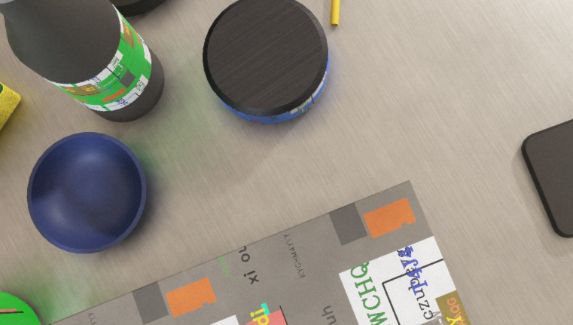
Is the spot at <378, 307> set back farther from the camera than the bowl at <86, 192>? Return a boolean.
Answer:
false
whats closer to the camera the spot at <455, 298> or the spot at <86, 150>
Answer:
the spot at <455, 298>
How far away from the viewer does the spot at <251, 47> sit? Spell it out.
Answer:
fifty-eight centimetres
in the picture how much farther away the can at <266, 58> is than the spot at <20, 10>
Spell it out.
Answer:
sixteen centimetres
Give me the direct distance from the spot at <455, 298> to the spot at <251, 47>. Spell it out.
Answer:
twenty-one centimetres
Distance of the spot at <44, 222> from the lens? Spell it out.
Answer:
fifty-nine centimetres
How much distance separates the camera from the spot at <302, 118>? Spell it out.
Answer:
sixty-one centimetres
